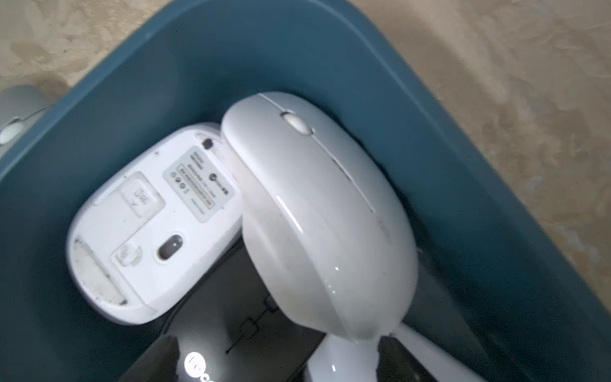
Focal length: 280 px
<question>How far from pixel <122, 331> is pixel <593, 23>? Answer in inches.</question>
<answer>Estimated: 10.8 inches.</answer>
<question>Please report the distance between the lens and pixel <122, 331>. Answer in inches.</question>
<answer>The depth is 5.0 inches.</answer>
<question>how much further is pixel <593, 23> than pixel <143, 310> from the cam
Answer in inches.</question>
<answer>Pixel <593, 23> sits 1.7 inches further back.</answer>
<question>distance from camera to pixel <572, 176>? Answer in inches.</question>
<answer>Depth: 5.9 inches.</answer>
<question>What distance is pixel <129, 108> from the camera at? Answer in inches.</question>
<answer>Maybe 4.1 inches.</answer>
<question>Report the point-to-point distance between pixel <143, 310> and pixel <129, 108>. Answer in inches.</question>
<answer>Around 3.1 inches.</answer>
<question>Checking: how far is pixel <431, 176> from pixel <572, 176>? Answer in inches.</question>
<answer>Just about 4.0 inches.</answer>
<question>So how far away from us is pixel <274, 255> in this picture? Answer in inches.</question>
<answer>Around 4.4 inches.</answer>
